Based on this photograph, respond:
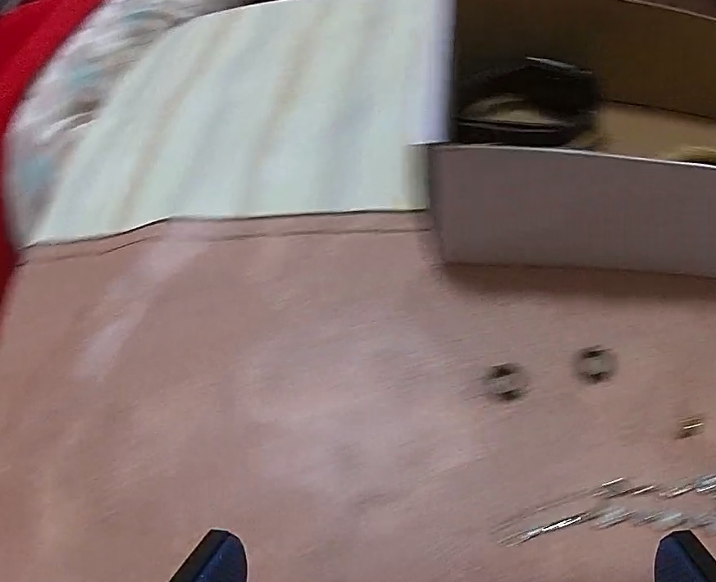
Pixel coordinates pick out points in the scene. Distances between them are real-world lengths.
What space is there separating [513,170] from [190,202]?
6.67 inches

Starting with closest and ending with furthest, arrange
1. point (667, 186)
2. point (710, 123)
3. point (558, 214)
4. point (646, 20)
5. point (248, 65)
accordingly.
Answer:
1. point (667, 186)
2. point (558, 214)
3. point (646, 20)
4. point (710, 123)
5. point (248, 65)

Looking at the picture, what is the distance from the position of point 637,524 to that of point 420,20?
31.8 centimetres

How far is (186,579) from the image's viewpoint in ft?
0.273

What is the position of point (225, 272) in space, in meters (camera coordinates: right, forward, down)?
(-0.060, 0.225, -0.010)

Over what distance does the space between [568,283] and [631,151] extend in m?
0.091

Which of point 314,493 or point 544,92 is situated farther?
point 544,92

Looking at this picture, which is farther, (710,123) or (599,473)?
(710,123)

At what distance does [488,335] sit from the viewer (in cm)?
18.8

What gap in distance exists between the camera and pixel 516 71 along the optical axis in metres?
0.230

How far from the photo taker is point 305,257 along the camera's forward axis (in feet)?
0.724

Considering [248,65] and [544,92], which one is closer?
[544,92]

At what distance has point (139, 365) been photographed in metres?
0.211

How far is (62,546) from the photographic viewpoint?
0.177 meters

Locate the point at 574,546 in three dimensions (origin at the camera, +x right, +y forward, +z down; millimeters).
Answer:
(73, 144, 86)

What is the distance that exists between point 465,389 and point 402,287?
0.165 feet

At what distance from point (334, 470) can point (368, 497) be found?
0.64 inches

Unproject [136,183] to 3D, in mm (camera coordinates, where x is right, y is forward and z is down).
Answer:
(-130, 271, -67)

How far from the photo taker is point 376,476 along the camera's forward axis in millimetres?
169

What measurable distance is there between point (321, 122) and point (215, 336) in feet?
0.421

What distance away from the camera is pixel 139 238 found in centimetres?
24.8

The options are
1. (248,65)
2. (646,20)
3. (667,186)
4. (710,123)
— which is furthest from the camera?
(248,65)

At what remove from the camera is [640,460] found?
0.153 m
